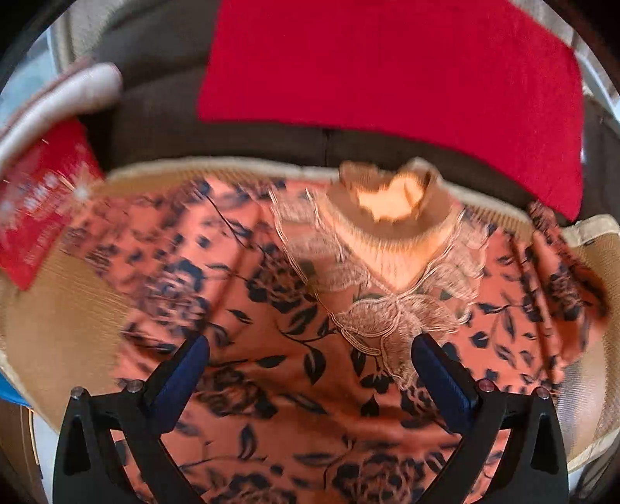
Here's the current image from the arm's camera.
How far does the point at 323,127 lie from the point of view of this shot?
Looks like 30.6 centimeters.
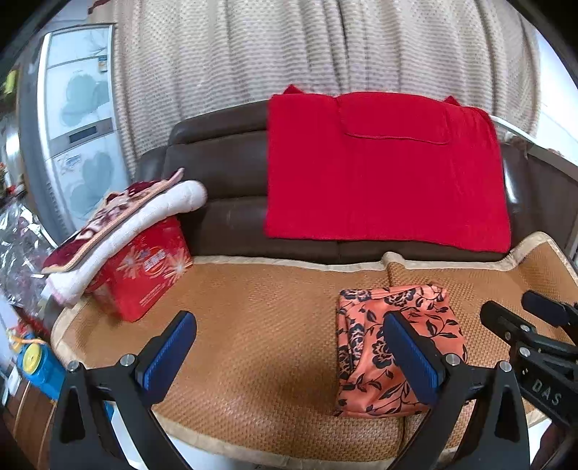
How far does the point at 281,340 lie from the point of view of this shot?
Looks like 40.6 centimeters.
